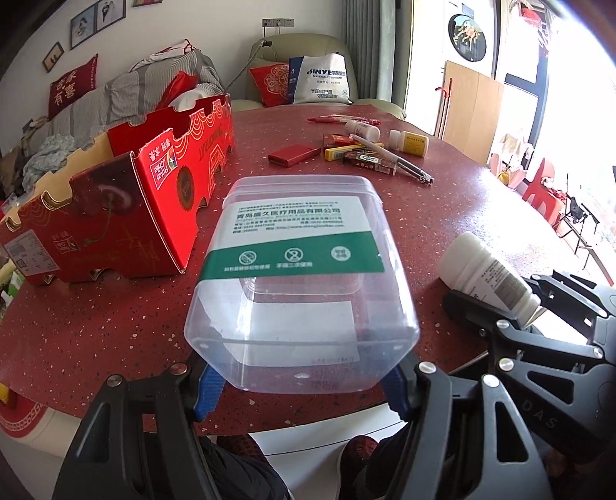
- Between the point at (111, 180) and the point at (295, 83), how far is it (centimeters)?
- approx. 129.7 cm
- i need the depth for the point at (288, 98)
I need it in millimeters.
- approx. 1076 mm
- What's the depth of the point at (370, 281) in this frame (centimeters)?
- approx. 6.1 cm
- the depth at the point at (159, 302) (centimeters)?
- approx. 13.4 cm
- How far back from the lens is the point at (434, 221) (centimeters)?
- approx. 19.4 cm
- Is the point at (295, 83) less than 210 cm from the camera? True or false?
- true
